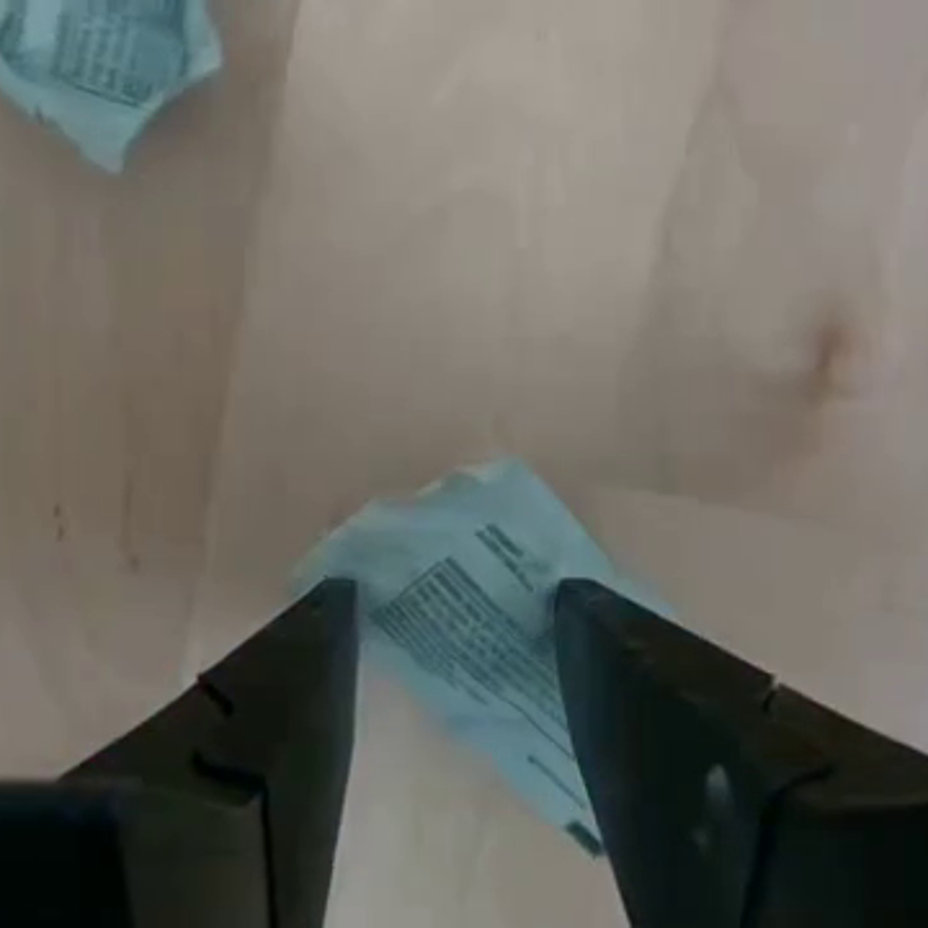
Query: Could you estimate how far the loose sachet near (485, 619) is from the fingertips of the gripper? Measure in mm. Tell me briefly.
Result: The distance separating the loose sachet near (485, 619) from the fingertips is 5 millimeters.
